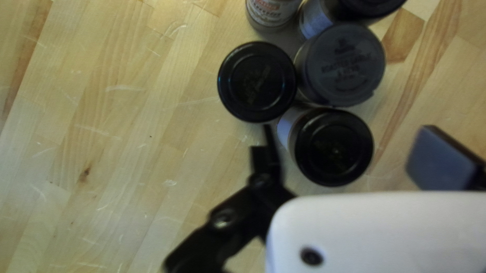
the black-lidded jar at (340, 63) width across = 4.5 centimeters
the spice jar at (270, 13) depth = 18.9 centimeters
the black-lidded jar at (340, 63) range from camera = 13.7 centimeters
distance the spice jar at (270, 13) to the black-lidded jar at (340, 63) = 7.7 centimeters
